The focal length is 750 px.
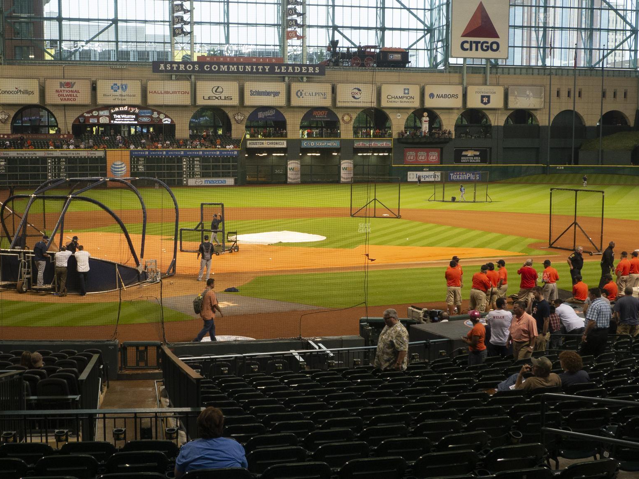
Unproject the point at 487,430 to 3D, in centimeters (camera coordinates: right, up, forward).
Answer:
(181, -207, 829)

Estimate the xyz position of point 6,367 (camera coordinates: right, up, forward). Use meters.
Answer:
(-5.20, -2.13, 11.98)

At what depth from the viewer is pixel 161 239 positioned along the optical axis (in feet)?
106

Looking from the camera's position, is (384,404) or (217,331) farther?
(217,331)

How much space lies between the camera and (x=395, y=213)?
47360mm

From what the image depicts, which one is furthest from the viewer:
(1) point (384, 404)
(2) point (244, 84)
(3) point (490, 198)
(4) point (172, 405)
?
(2) point (244, 84)

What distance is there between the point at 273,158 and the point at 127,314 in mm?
54150

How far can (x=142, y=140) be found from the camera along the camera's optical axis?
69476mm

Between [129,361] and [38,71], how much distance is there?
58.3 m

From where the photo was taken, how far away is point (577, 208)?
5251 cm

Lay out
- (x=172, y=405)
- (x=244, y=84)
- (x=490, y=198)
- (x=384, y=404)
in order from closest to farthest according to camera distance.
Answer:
1. (x=384, y=404)
2. (x=172, y=405)
3. (x=490, y=198)
4. (x=244, y=84)

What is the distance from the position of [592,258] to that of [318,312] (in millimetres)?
15729

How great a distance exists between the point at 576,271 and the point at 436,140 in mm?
57697

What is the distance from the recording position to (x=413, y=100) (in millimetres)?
79247

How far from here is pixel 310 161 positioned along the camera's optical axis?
247 ft

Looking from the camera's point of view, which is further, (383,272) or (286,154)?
(286,154)

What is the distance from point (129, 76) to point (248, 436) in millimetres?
67266

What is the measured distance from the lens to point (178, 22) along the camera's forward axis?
232 ft

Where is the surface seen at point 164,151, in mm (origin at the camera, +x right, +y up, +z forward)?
(-13492, 7646, 63865)

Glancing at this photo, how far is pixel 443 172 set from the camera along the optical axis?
230 feet

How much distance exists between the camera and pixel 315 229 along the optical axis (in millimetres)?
40013

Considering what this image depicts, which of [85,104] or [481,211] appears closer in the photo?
[481,211]

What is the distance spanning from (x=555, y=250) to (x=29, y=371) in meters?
27.1
